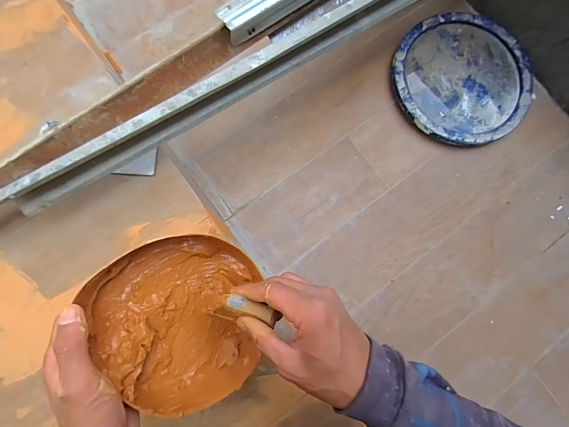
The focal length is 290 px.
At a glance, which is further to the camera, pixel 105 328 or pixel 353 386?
pixel 105 328

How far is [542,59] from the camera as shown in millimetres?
630

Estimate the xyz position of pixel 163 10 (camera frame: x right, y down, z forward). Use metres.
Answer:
(-0.274, -0.459, 0.662)

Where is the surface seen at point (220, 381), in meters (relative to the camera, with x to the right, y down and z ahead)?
(-0.069, 0.183, 0.321)

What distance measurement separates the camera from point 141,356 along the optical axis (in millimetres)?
281

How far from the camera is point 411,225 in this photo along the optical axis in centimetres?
61.6

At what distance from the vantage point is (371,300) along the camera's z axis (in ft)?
1.95

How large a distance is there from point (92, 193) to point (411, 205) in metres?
0.59

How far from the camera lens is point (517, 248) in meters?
0.63

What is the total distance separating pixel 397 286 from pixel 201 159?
1.596 feet

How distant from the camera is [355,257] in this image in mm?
603

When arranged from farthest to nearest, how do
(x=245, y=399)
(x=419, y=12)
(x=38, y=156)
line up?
(x=419, y=12) → (x=245, y=399) → (x=38, y=156)

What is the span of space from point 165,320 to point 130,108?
0.28m

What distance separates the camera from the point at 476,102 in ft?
2.11

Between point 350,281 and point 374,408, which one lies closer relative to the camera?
point 374,408

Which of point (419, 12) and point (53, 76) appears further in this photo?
point (419, 12)

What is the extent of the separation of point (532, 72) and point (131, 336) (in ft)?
2.92

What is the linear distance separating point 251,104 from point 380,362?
54.8cm

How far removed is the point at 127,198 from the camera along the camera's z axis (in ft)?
1.51

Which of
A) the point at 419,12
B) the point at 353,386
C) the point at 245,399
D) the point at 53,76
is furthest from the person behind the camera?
the point at 419,12

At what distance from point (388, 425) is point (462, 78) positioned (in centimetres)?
69.9

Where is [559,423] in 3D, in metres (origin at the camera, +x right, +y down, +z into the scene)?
(0.542, 0.414, 0.579)

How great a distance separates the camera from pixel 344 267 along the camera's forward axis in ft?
1.97
